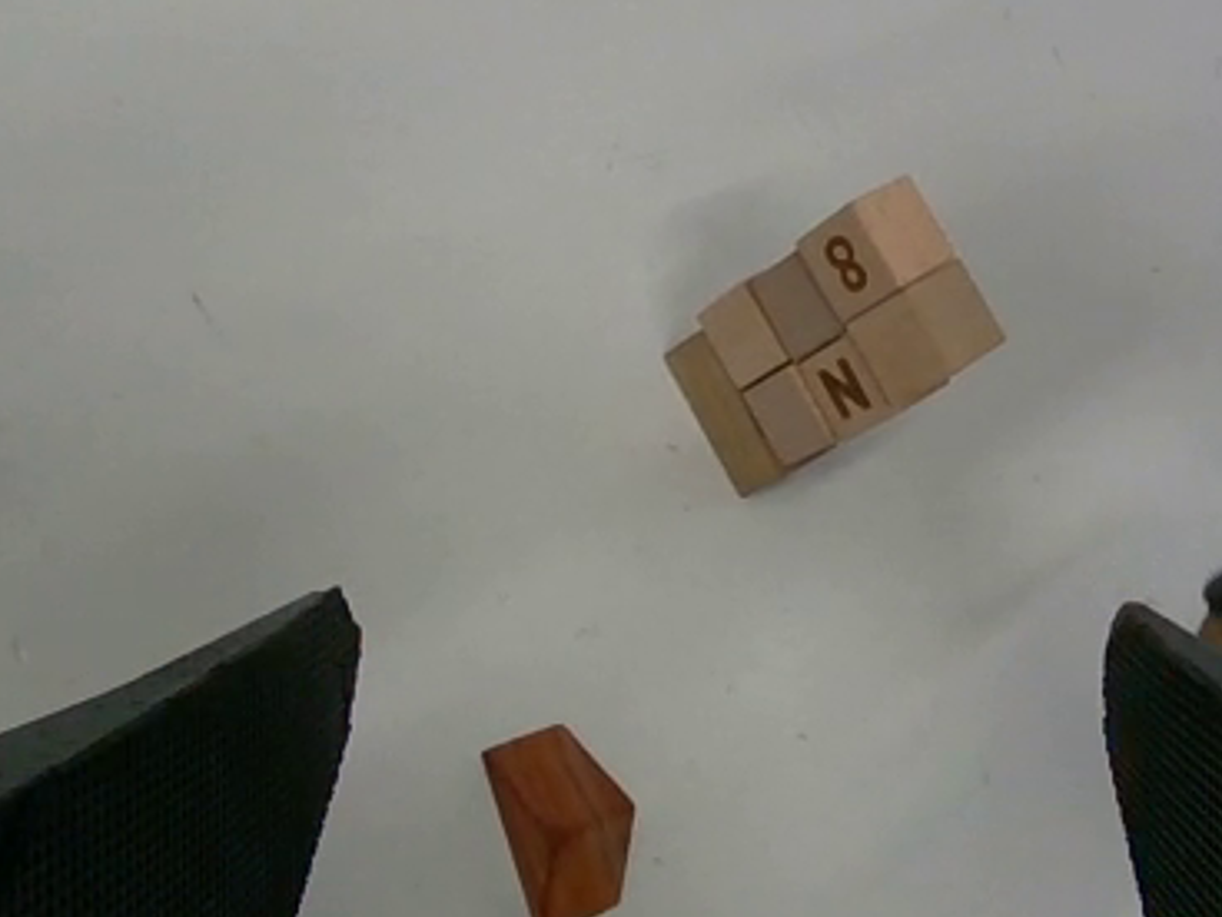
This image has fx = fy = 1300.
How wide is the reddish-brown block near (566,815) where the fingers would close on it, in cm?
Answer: The reddish-brown block near (566,815) is roughly 3.9cm across.
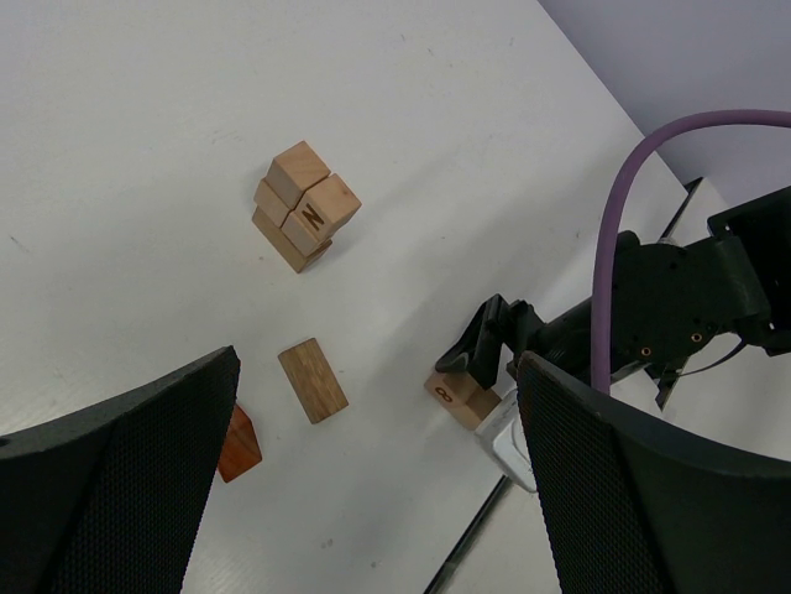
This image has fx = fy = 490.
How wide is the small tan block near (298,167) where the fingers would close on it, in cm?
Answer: The small tan block near (298,167) is roughly 4.0cm across.
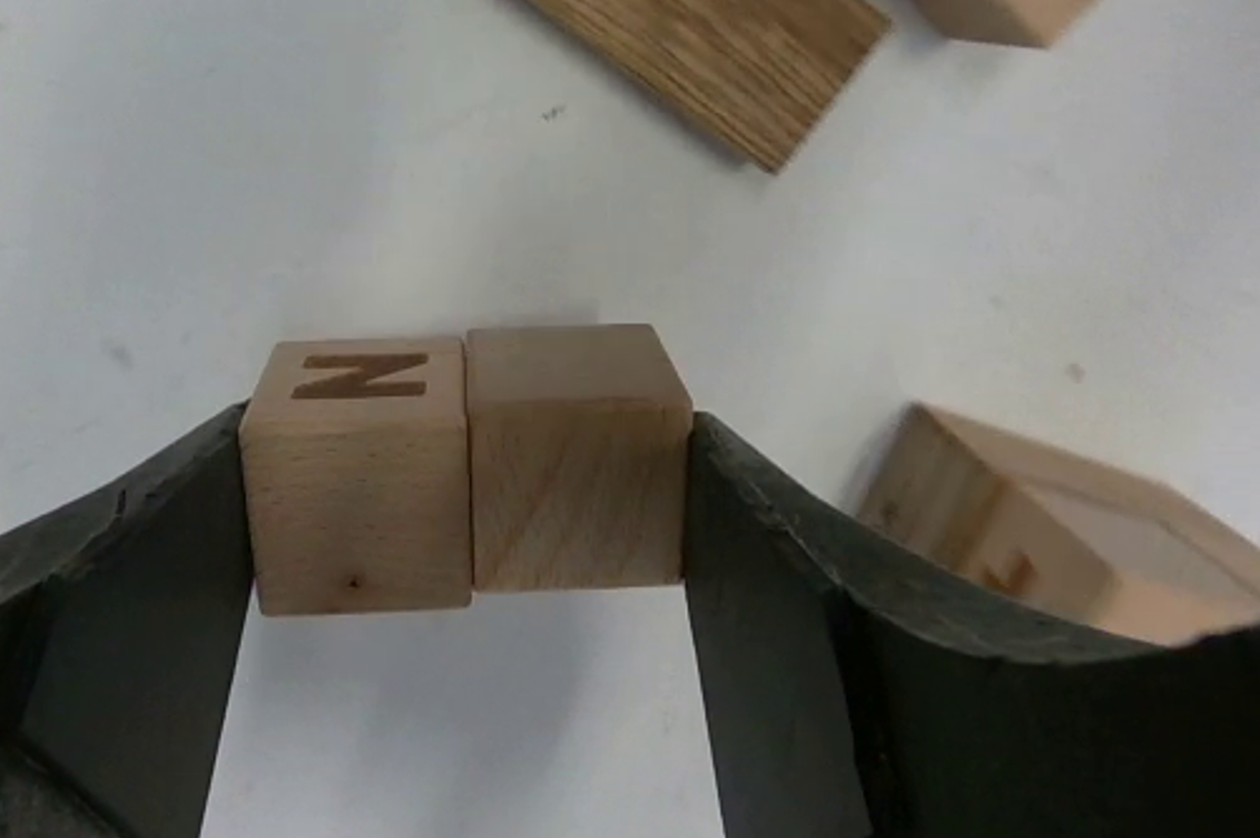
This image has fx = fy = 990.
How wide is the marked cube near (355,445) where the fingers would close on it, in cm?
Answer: The marked cube near (355,445) is roughly 3.0cm across.
